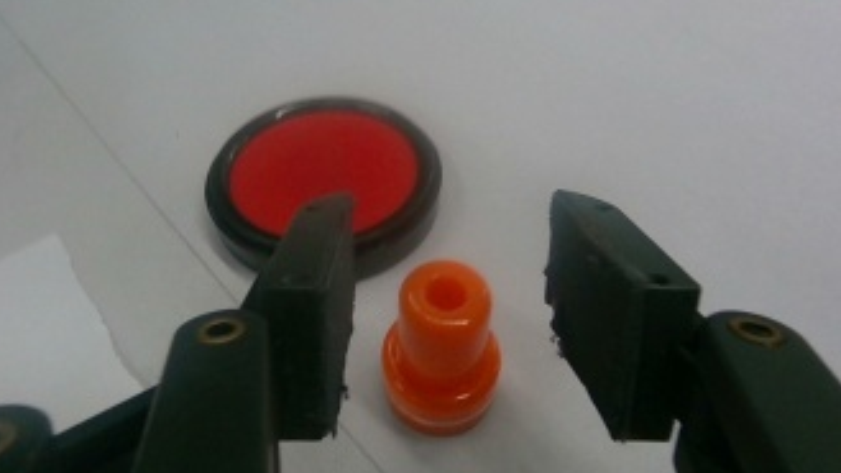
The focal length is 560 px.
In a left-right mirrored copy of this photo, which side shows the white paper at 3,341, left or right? right
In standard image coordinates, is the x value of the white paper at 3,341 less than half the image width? yes
